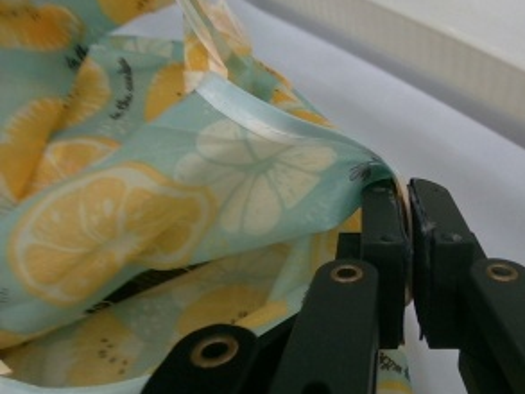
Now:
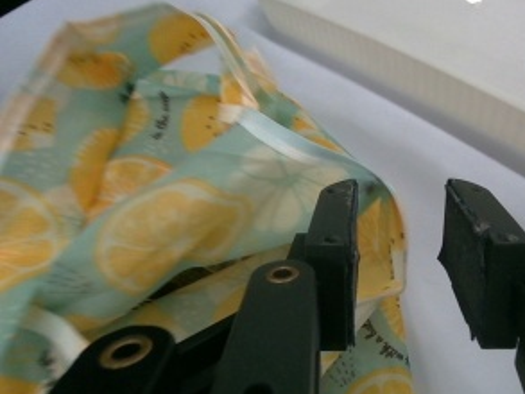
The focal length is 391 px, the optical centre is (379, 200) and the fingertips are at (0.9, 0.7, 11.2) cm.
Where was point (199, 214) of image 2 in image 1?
[142, 207]
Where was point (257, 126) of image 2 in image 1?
[217, 94]
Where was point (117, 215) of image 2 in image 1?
[40, 205]
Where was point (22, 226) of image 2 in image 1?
out of view
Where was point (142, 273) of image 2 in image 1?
[74, 279]
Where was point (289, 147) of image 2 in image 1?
[258, 121]
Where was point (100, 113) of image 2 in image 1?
[41, 80]
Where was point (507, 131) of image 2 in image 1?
[524, 105]
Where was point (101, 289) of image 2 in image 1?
[19, 298]
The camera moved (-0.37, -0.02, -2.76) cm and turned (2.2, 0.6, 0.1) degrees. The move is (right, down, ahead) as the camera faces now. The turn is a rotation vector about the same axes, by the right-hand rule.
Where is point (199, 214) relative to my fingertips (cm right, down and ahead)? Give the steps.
In image 1: (142, 207)
Lens distortion: small
Without the rotation = (142, 207) rotated by (-2.2, -0.6, -0.1) degrees = (136, 223)
Shift in x = 136 - 199 = -63 px
Pixels from centre = 136 - 379 = -243 px
Depth = (focal length × move right - pixels from centre × move ahead) / shift = (391 × (-0.37) - (-243) × (-2.76)) / (-63) = (-144.67 - 670.68) / (-63) = -815.35 / (-63) = 12.9 cm
Right of the camera = (x - centre x) × depth / focal length = (199 - 379) × 12.9 / 391 = -5.9 cm
Down from the camera = (y - centre y) × depth / focal length = (214 - 200) × 12.9 / 391 = 0.5 cm
From the fingertips = (right, down, depth) - fingertips = (-5.9, 0.5, 12.9) - (0.9, 0.7, 11.2) = (-6.8, -0.2, 1.7) cm
Between the fingers? no
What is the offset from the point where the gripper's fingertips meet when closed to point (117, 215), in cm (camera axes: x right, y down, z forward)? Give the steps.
In image 1: (40, 205)
Lens distortion: small
Without the rotation = (40, 205) rotated by (-2.2, -0.6, -0.1) degrees = (32, 221)
Shift in x = 32 - 117 = -85 px
Pixels from centre = 32 - 379 = -347 px
Depth = (focal length × move right - pixels from centre × move ahead) / shift = (391 × (-0.37) - (-347) × (-2.76)) / (-85) = (-144.67 - 957.72) / (-85) = -1102.39 / (-85) = 13.0 cm
Right of the camera = (x - centre x) × depth / focal length = (117 - 379) × 13.0 / 391 = -8.7 cm
Down from the camera = (y - centre y) × depth / focal length = (215 - 200) × 13.0 / 391 = 0.5 cm
From the fingertips = (right, down, depth) - fingertips = (-8.7, 0.5, 13.0) - (0.9, 0.7, 11.2) = (-9.6, -0.2, 1.8) cm
Between the fingers? no
